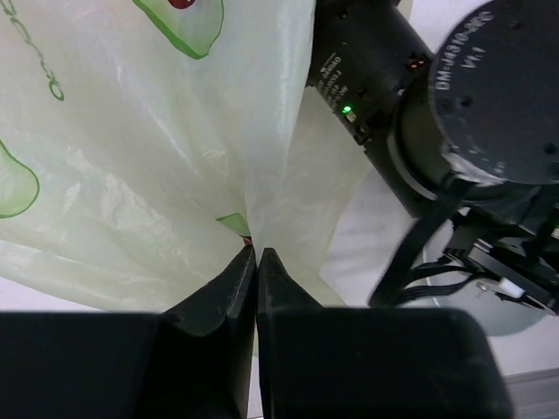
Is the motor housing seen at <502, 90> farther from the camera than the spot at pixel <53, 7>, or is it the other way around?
spot at pixel <53, 7>

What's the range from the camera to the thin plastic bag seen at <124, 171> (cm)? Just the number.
27.0

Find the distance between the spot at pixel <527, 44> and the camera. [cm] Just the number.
9.8

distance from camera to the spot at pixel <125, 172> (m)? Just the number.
0.270

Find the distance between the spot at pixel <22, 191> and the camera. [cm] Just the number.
24.8

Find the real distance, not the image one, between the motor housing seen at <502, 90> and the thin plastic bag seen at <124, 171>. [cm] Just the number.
25.0

